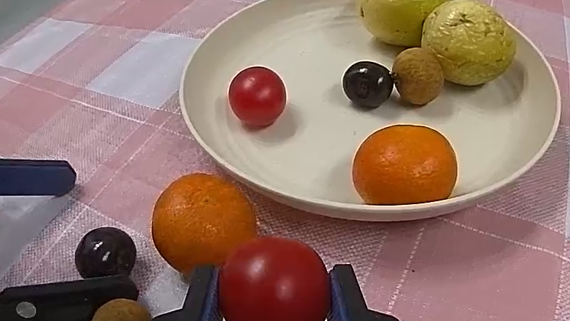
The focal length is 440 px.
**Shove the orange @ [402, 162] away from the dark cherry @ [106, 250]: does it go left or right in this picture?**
Right.

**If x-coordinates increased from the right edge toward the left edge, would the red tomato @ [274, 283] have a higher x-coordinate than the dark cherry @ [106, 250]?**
No.

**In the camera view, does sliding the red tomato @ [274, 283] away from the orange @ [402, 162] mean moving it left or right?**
Left.

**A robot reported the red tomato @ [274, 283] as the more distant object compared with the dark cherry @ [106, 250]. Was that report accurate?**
No.

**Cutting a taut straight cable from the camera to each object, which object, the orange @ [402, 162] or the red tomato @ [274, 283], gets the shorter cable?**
The red tomato.

